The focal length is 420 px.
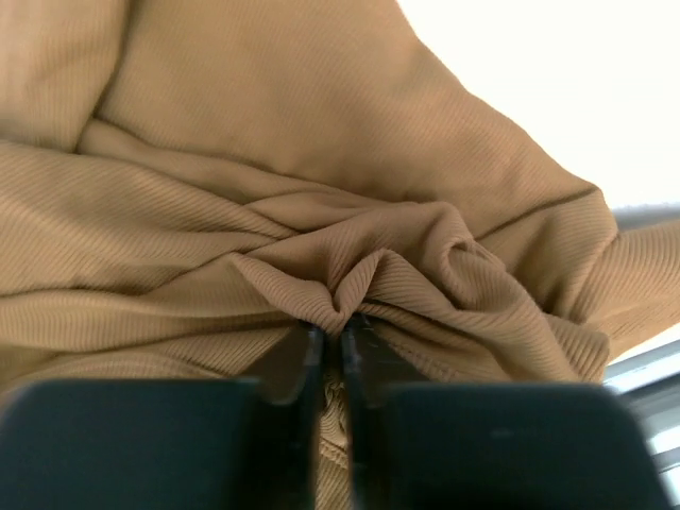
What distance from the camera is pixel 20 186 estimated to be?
0.116m

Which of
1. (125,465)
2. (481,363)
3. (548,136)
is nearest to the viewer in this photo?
(125,465)

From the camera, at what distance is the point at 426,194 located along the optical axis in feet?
0.455

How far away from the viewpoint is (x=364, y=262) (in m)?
0.122

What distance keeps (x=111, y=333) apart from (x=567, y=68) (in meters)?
0.177

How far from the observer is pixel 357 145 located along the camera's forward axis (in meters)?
0.133

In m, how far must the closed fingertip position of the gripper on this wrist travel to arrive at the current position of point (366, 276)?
0.033

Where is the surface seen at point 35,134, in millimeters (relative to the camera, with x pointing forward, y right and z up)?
(124, -92, 38)

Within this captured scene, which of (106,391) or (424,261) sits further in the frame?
(424,261)

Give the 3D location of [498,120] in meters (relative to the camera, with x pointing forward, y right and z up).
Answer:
(0.132, 0.050, 0.044)

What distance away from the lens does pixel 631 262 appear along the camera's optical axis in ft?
0.424

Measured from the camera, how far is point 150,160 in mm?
132

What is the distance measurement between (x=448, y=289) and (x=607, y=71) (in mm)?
98

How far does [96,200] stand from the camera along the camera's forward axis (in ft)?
0.407

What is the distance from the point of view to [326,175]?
0.455ft

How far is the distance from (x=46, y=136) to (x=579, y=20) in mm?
177

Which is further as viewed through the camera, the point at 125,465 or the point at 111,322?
the point at 111,322

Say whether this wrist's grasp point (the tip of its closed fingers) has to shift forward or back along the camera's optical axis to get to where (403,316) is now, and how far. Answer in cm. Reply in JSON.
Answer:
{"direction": "back", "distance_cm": 2.6}

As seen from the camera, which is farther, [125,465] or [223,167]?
[223,167]

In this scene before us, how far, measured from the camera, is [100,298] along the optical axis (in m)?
0.126

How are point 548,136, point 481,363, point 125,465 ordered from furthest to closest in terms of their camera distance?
point 548,136
point 481,363
point 125,465

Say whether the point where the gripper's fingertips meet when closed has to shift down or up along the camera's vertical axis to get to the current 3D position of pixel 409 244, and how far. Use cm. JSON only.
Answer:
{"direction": "up", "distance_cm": 2.4}

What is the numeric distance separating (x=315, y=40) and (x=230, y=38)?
0.088ft

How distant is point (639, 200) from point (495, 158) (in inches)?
2.53

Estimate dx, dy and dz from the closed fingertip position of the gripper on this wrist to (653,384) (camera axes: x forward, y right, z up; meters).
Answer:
(0.021, 0.132, -0.033)

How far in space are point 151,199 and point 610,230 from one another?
0.146 meters

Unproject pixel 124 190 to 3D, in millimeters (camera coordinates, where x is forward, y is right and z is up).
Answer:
(126, -66, 21)
